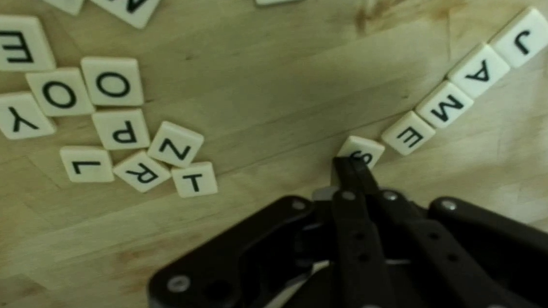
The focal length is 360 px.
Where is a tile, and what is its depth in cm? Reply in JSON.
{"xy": [12, 34], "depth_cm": 11.5}
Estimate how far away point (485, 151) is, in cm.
18.1
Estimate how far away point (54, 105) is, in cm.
13.3
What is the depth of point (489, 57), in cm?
14.0
